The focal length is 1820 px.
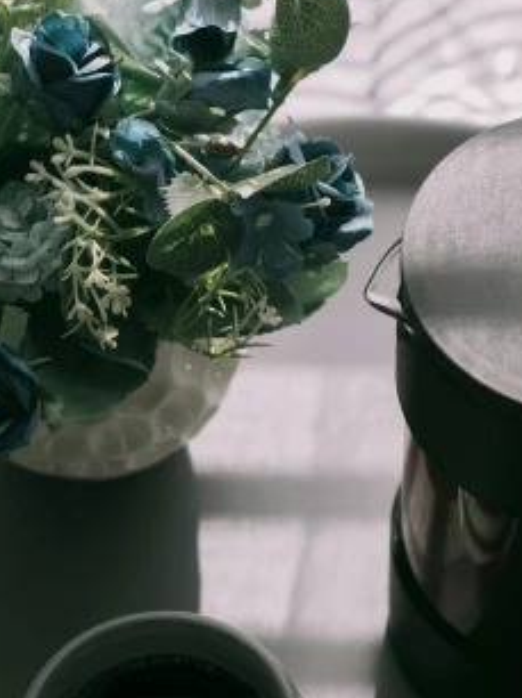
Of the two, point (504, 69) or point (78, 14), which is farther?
point (504, 69)

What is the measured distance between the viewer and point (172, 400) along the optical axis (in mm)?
703

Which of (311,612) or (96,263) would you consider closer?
(96,263)

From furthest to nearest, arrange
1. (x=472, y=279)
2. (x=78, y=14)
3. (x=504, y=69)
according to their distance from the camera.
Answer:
(x=504, y=69) > (x=78, y=14) > (x=472, y=279)

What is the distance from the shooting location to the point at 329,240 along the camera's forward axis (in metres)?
0.62

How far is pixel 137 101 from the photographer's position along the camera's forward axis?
2.07 ft

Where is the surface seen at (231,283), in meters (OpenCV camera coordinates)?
(-0.01, -0.02, 0.63)

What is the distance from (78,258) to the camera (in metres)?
0.59

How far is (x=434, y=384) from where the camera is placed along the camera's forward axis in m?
0.56

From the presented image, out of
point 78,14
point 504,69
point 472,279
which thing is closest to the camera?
point 472,279

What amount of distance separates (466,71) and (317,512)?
16.5 inches

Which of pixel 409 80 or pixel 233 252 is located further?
pixel 409 80

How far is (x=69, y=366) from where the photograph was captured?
63 centimetres

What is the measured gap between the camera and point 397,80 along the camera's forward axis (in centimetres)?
111

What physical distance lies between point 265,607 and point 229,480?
0.20 ft

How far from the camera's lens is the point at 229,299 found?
64 cm

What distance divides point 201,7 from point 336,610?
25 cm

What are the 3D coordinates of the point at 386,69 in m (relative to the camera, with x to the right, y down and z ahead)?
(0.07, -0.17, 1.07)

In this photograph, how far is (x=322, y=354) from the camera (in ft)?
2.63

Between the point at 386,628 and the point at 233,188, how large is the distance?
217 millimetres

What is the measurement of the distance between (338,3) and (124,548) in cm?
25

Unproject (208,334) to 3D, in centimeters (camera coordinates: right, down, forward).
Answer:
(-2, -1, 63)

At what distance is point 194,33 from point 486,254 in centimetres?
13
